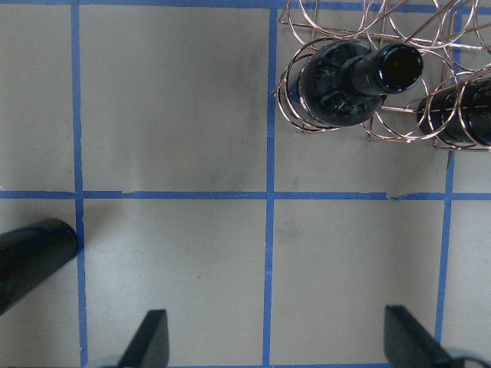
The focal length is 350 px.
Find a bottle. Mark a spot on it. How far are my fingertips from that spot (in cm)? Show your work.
Where the fingertips would meet: pixel (274, 315), depth ~ 16.0 cm
Bottle: pixel (343, 84), depth ~ 26.4 cm
Ahead = object depth - fingertip depth = 26.4 - 16.0 = 10.4 cm
Right of the fingertips ~ 5.9 cm
Down from the fingertips ~ -13.3 cm
Distance = sqrt(ahead**2 + right**2 + down**2) = sqrt(10.4**2 + 5.9**2 + (-13.3)**2) = 17.9 cm
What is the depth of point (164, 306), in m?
0.471
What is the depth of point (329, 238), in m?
0.470
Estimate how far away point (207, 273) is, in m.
0.469
